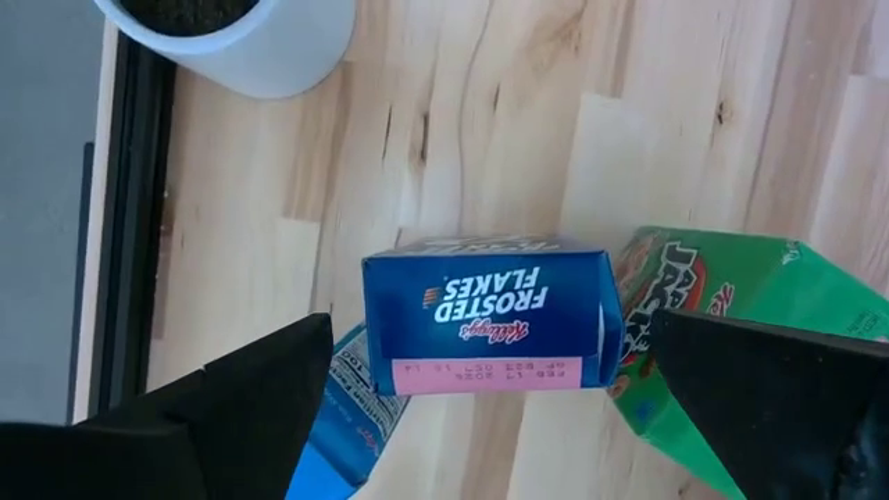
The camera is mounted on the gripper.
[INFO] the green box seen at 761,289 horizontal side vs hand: right
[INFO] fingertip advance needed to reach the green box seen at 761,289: 2.0 cm
